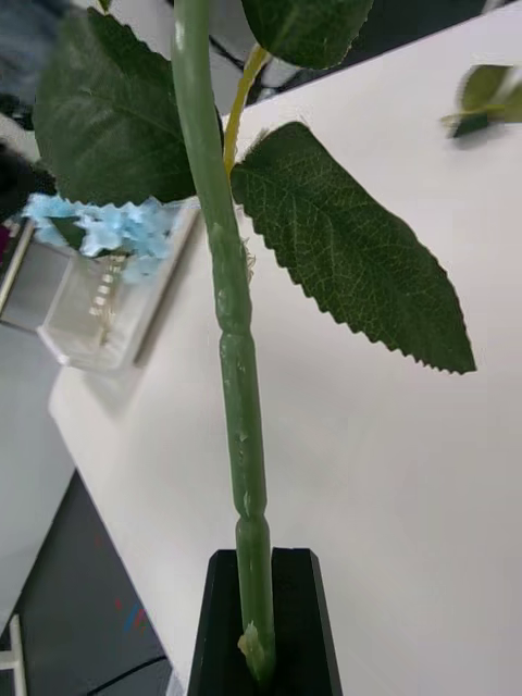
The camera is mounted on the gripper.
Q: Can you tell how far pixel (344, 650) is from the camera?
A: 314 mm
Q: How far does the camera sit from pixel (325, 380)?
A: 409 mm
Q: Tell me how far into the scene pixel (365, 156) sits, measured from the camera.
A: 467 mm
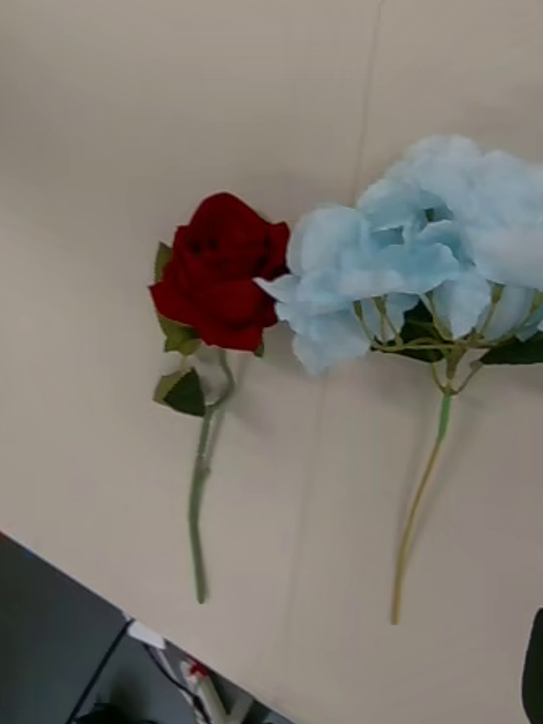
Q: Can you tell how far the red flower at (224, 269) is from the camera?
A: 331 mm
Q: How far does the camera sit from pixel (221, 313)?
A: 340 mm
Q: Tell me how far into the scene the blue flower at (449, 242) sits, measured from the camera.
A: 257 mm
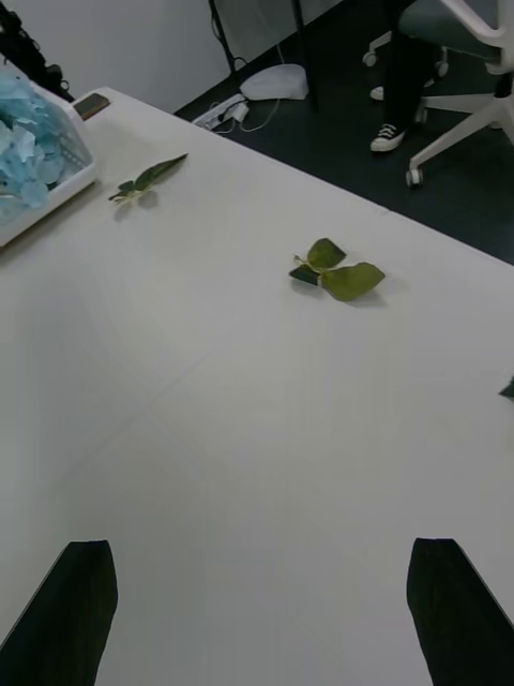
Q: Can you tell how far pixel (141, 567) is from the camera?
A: 333 mm
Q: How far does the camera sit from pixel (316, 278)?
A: 439 mm
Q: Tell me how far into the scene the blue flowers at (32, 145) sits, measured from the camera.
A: 631 mm
